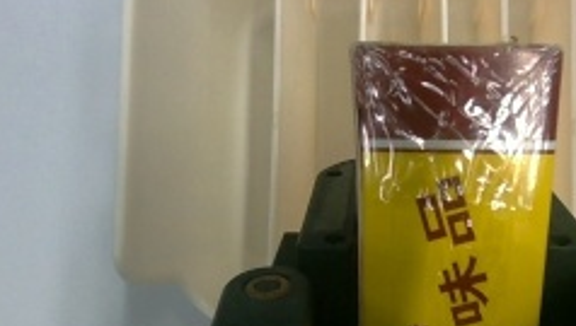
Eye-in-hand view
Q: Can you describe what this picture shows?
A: A yellow and brown box wrapped in clear plastic stands upright at a dark gripper, with a cream slotted tray or rack behind it.
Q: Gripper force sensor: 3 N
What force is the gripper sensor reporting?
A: 3 N
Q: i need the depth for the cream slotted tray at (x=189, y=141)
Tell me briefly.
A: Its depth is about 0.194 meters.
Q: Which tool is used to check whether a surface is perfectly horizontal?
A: A spirit level
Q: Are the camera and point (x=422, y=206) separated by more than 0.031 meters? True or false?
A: true
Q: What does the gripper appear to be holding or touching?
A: A plastic-wrapped yellow and brown box
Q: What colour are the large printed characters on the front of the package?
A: Dark reddish brown
